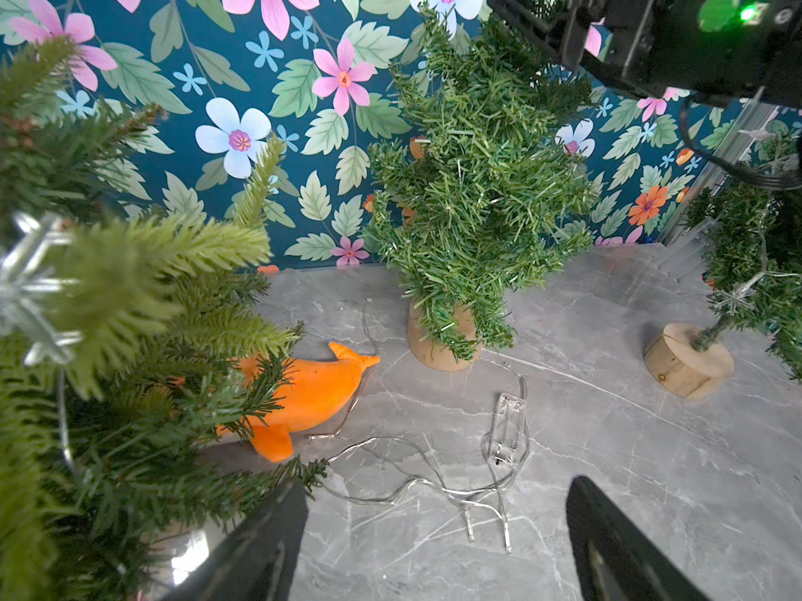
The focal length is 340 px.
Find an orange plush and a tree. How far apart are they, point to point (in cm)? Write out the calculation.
Orange plush: at (316, 393), depth ~ 35.0 cm
Tree: at (493, 182), depth ~ 25.1 cm
Offset in the image plane ~ 24.1 cm
Depth offset = 35.0 - 25.1 = 9.9 cm
Straight-line distance = sqrt(offset in the image plane**2 + depth offset**2) = sqrt(24.1**2 + 9.9**2) = 26.1 cm
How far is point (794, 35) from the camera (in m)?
0.149
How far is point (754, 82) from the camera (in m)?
0.163
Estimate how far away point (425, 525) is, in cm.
32.6
